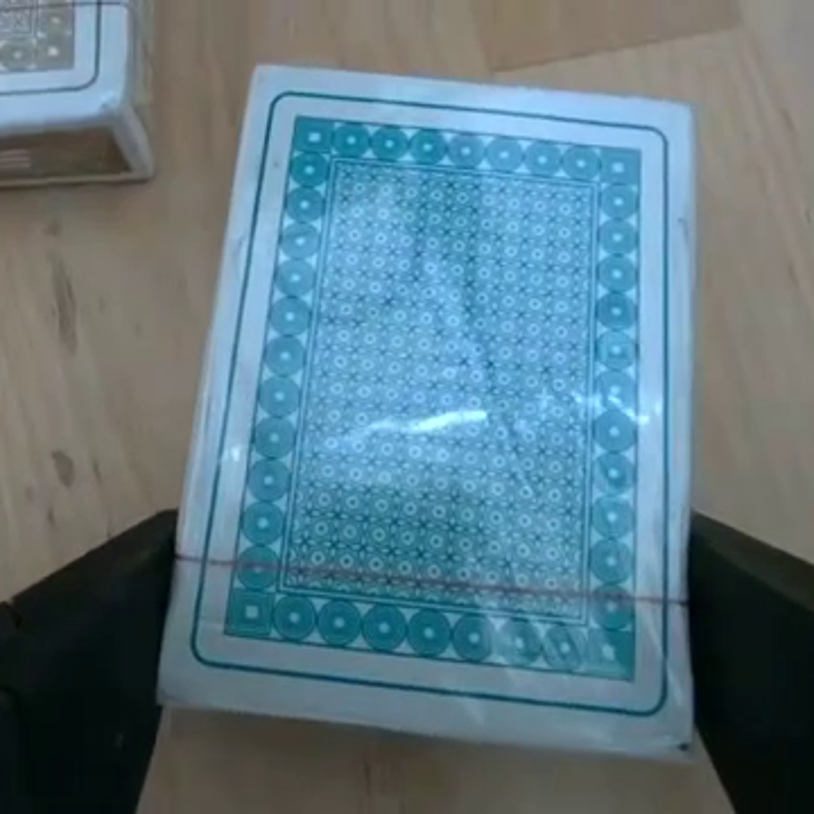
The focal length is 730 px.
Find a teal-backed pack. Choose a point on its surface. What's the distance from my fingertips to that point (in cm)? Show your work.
Where the fingertips would meet: pixel (411, 536), depth ≈ 10.9 cm
Teal-backed pack: pixel (439, 385), depth ≈ 9.3 cm
Ahead = object depth − fingertip depth = 9.3 − 10.9 = -1.6 cm
Right of the fingertips ≈ 0.2 cm
Down from the fingertips ≈ -2.2 cm
Straight-line distance = √(ahead² + right² + down²) = √((-1.6)² + 0.2² + (-2.2)²) = 2.7 cm
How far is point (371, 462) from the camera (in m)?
0.091
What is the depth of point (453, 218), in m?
0.098
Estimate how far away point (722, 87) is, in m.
0.124
